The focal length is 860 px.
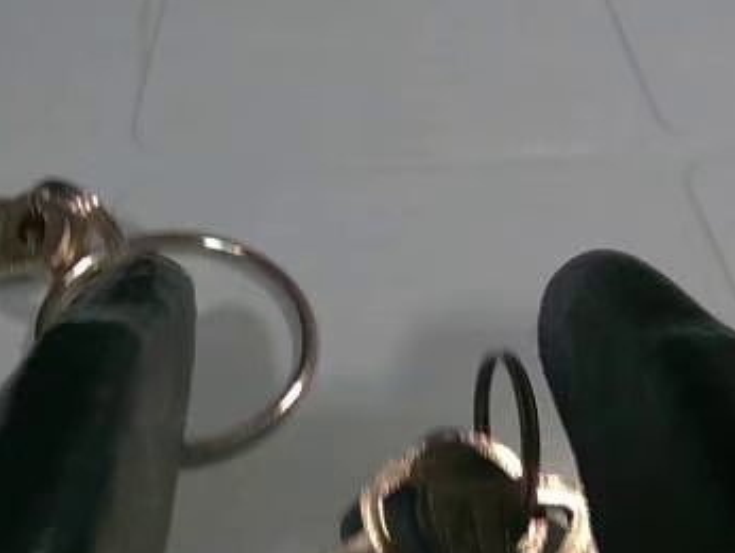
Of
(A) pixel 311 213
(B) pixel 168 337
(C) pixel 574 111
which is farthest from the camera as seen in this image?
(C) pixel 574 111

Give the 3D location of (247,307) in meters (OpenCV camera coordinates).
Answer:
(-0.019, 0.005, 0.137)

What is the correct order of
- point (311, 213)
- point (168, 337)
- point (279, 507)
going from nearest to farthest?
point (168, 337)
point (279, 507)
point (311, 213)

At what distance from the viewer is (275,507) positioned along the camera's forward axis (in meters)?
0.115

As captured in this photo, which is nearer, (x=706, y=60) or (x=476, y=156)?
(x=476, y=156)

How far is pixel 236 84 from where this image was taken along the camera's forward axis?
0.177 m

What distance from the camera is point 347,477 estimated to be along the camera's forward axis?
12.0 centimetres

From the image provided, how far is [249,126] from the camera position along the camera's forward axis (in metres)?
0.168

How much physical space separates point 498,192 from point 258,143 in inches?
1.83

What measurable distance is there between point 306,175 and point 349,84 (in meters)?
0.032

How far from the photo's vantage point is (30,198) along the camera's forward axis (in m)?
0.136

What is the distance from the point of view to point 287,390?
5.03 inches

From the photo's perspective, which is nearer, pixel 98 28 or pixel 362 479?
pixel 362 479

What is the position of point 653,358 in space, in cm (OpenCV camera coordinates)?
(2.5, 0.7, 7.9)

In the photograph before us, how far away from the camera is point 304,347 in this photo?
0.133m

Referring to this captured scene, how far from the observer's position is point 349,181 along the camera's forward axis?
6.35 inches

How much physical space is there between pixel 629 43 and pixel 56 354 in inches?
7.02

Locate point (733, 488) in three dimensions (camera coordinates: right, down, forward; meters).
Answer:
(0.027, 0.015, 0.067)

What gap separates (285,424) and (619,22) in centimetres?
14.7

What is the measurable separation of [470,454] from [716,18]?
16.1 cm

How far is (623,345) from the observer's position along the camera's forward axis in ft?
0.276

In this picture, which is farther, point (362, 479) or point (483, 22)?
point (483, 22)

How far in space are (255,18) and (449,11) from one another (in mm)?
48
